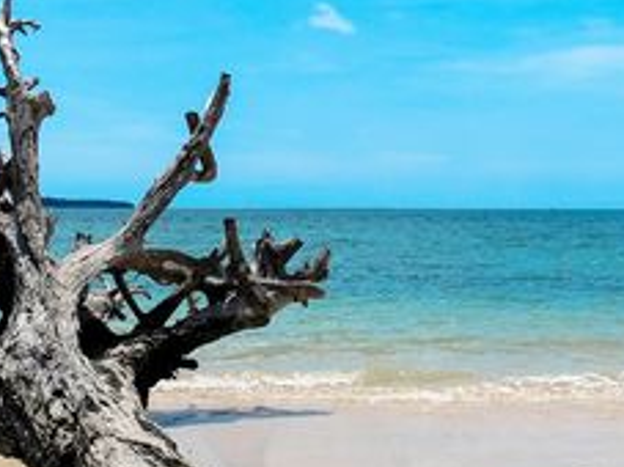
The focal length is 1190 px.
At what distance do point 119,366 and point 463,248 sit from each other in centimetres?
4350

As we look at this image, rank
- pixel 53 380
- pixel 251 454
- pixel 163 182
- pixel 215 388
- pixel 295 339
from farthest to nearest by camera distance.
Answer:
pixel 295 339
pixel 215 388
pixel 163 182
pixel 251 454
pixel 53 380

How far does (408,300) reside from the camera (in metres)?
25.4

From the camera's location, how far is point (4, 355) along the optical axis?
8.80 metres

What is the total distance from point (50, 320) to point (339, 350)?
810cm

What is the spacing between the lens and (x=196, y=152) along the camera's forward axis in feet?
37.3

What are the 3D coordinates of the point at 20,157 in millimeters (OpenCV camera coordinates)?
(-2635, -682, 10661)

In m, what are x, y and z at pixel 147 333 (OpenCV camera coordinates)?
(-1.50, 0.91, 10.70)

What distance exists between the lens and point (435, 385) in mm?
13708

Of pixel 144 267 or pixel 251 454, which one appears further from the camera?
pixel 144 267

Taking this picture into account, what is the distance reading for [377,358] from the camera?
15794 mm

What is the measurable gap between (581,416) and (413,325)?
8.47 m

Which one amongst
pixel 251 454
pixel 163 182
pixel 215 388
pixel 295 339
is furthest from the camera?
pixel 295 339

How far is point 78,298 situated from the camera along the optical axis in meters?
9.84

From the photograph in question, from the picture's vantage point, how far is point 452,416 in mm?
11628

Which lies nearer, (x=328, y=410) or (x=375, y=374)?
(x=328, y=410)

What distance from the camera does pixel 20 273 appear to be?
32.5 ft

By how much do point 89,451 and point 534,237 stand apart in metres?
60.7

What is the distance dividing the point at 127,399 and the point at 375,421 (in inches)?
151

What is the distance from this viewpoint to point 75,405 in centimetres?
738

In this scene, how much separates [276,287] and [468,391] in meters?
3.18

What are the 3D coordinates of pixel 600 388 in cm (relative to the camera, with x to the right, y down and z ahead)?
(324, 176, 1358)
